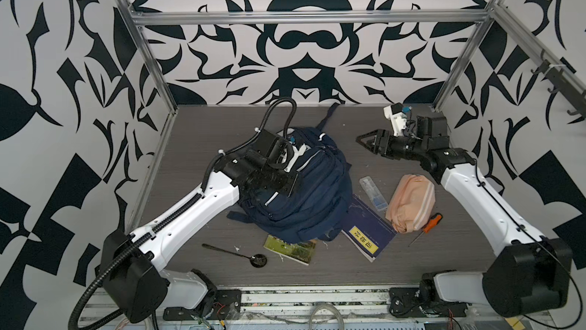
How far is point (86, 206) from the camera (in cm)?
75.4
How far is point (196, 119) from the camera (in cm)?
122.5
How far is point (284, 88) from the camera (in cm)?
122.0
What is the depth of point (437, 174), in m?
0.60
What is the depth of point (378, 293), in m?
0.78
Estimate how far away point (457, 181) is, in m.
0.54
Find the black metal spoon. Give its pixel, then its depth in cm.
(259, 260), 80.7 cm
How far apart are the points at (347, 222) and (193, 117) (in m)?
0.79
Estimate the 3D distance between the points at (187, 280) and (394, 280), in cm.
56.1
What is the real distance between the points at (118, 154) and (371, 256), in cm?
85.6
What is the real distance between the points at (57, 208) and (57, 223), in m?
0.04
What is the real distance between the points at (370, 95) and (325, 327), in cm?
90.4
